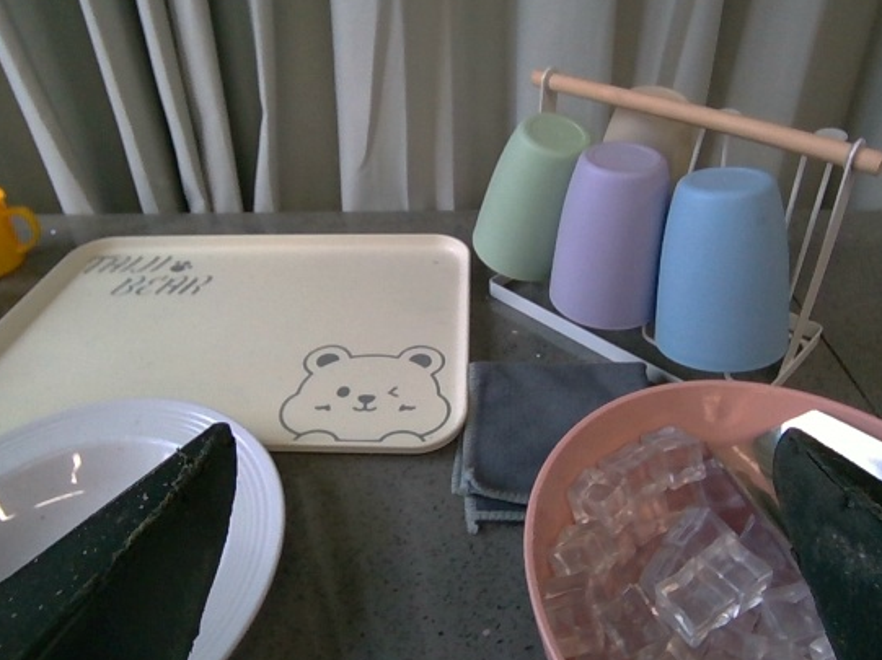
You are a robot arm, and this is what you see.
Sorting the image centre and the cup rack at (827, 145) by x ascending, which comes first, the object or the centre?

The centre

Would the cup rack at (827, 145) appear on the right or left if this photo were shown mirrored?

Left

